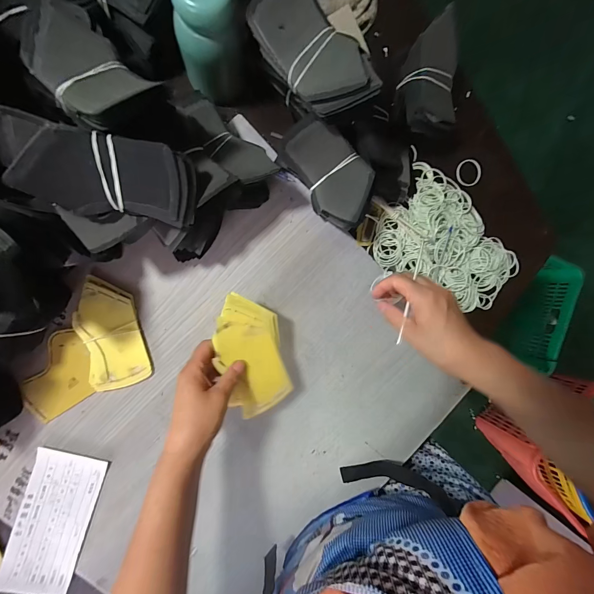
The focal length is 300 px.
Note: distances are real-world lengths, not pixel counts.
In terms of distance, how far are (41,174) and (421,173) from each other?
481 mm

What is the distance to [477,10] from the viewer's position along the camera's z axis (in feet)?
4.334

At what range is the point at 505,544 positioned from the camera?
22.4 cm

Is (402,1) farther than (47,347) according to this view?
Yes

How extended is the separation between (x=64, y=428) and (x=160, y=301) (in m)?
0.224

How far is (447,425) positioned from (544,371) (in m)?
0.569

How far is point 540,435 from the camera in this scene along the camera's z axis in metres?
0.312

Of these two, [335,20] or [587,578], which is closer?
[587,578]

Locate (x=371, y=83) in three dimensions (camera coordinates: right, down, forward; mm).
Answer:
(78, -224, 314)

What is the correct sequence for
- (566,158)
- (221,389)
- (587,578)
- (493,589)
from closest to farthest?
1. (587,578)
2. (493,589)
3. (221,389)
4. (566,158)

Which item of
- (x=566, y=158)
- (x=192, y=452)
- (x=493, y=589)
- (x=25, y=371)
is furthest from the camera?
(x=566, y=158)

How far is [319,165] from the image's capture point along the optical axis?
15.28 inches

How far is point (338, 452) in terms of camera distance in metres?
0.478

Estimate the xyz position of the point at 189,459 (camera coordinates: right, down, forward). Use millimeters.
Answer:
(-110, 168, 308)

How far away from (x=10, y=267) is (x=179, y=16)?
0.306 m

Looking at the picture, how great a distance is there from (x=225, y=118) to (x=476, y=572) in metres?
0.550

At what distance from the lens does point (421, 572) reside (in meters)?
0.211

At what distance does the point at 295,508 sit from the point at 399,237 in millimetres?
456

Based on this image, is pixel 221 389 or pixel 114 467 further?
pixel 114 467

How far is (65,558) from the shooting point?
1.414 ft

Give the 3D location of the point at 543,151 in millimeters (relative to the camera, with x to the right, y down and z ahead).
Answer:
(1285, -759, 1556)

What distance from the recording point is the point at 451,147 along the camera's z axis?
19.22 inches

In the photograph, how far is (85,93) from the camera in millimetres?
267
